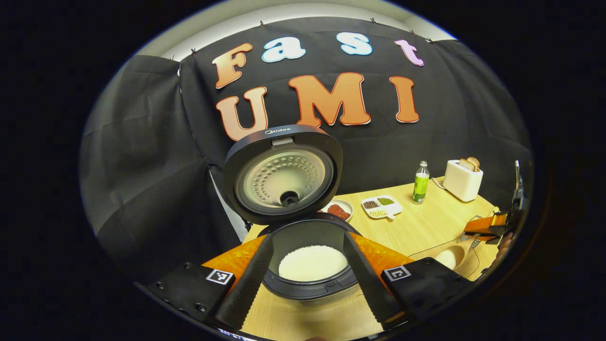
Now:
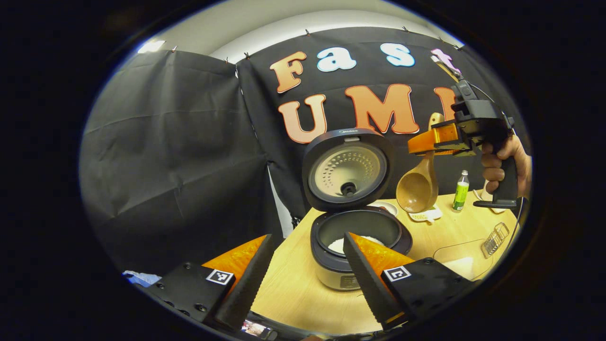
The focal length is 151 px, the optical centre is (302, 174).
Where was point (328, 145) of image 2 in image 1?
[253, 151]
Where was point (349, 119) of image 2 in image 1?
[292, 112]
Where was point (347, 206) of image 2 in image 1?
[291, 216]
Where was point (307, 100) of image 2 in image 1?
[246, 94]
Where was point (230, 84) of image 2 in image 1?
[169, 83]
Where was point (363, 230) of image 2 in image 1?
[313, 241]
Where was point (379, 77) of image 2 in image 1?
[329, 66]
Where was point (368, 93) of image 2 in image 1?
[314, 83]
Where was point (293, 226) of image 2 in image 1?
[247, 231]
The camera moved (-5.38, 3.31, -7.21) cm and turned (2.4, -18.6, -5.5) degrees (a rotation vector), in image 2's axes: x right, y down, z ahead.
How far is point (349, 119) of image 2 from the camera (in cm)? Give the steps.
Same point in image 1: (292, 112)
Lens distortion: too large to triangulate
Depth ≈ 73.0 cm
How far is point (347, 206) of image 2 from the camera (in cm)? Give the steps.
Same point in image 1: (291, 216)
Lens distortion: too large to triangulate
Depth ≈ 42.9 cm
